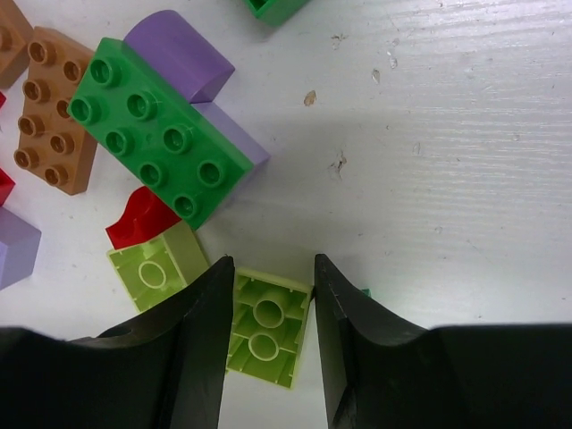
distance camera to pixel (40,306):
8.1 in
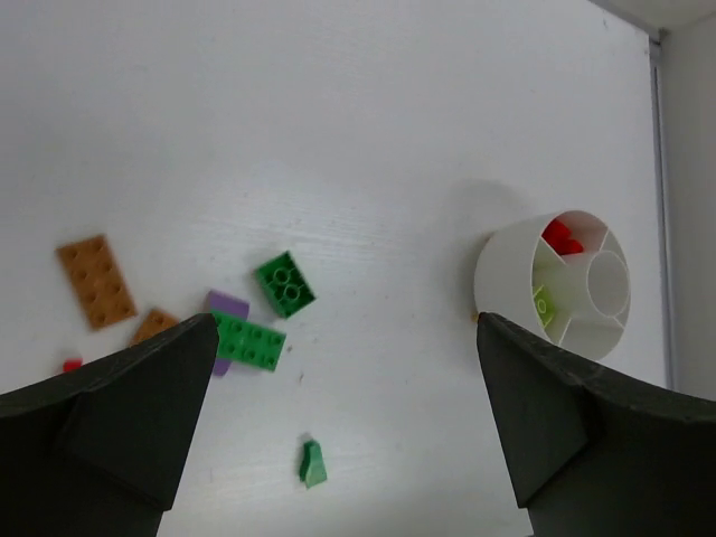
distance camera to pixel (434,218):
18.1 in
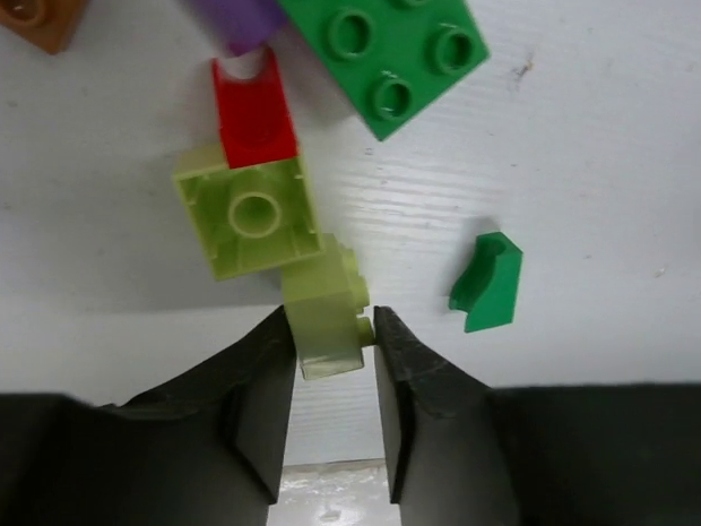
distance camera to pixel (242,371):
3.6 in
